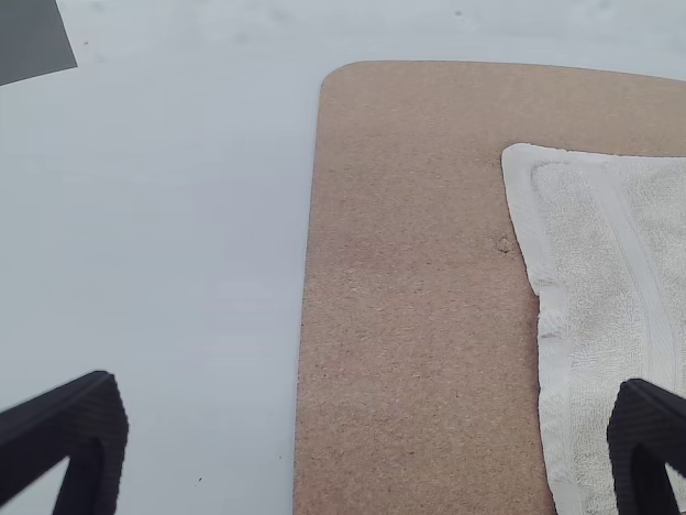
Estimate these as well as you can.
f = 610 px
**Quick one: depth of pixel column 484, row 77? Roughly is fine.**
about 46 cm

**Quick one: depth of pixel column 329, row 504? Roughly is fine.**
about 28 cm

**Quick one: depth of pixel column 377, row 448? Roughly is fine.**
about 30 cm

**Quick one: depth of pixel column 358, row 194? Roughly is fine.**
about 39 cm

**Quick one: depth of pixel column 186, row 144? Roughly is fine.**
about 43 cm

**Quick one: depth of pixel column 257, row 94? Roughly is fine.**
about 46 cm

